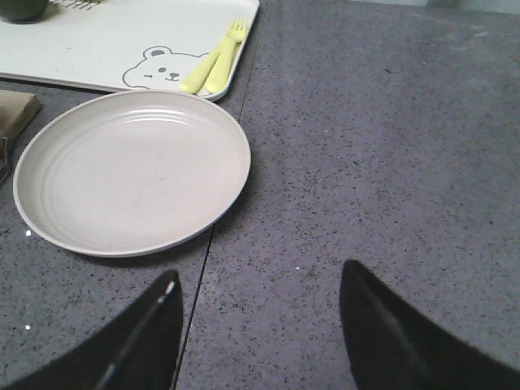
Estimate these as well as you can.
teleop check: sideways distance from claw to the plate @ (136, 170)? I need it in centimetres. left by 11.6 cm
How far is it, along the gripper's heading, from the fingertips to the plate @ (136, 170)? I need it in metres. 0.261 m
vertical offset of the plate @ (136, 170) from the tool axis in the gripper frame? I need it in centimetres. down by 4.7 cm
